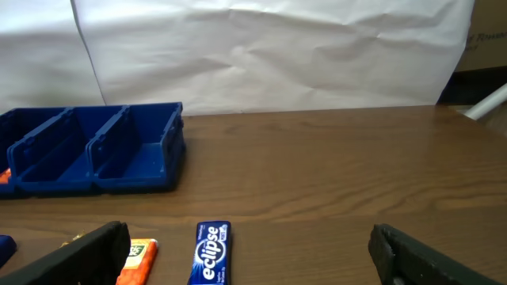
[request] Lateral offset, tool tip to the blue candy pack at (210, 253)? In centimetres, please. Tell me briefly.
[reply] Looks like 4.4 centimeters to the left.
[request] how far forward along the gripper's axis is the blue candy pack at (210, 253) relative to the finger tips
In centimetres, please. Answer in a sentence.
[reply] The blue candy pack at (210, 253) is 10.4 centimeters ahead.
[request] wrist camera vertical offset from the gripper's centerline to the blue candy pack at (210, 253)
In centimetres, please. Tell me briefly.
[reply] 14.7 centimeters down.
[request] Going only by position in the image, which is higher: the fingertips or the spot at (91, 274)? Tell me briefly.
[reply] The fingertips are higher in the image.
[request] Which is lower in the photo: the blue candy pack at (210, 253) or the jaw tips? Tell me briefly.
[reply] The blue candy pack at (210, 253) is lower in the photo.
